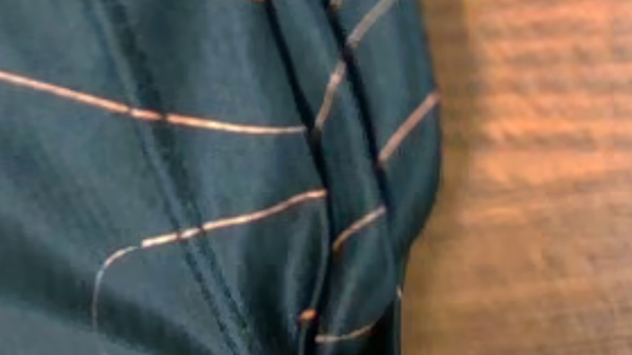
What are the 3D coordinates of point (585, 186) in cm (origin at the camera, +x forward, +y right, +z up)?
(8.4, 3.1, -0.1)

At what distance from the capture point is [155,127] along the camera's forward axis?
3.85 inches

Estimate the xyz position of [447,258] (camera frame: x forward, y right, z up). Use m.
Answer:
(0.090, 0.016, -0.010)

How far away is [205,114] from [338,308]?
0.03m

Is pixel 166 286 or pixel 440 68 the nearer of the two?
pixel 440 68

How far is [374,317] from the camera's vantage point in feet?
0.31

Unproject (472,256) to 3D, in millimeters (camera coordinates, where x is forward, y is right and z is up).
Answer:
(89, 19, -9)

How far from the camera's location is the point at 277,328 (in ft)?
0.33

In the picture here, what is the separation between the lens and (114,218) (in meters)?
0.10

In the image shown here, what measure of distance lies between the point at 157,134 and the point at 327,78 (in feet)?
0.08

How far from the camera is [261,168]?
0.09 metres

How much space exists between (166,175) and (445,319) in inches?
1.61

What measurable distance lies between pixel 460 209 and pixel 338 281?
18 mm

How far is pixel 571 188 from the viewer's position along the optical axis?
8.4cm

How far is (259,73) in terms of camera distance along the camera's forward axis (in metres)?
0.09

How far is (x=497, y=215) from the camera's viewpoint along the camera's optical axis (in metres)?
0.09

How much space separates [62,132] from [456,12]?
0.182 ft

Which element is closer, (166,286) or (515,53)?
(515,53)

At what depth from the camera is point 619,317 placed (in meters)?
0.09

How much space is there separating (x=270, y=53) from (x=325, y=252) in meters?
0.03
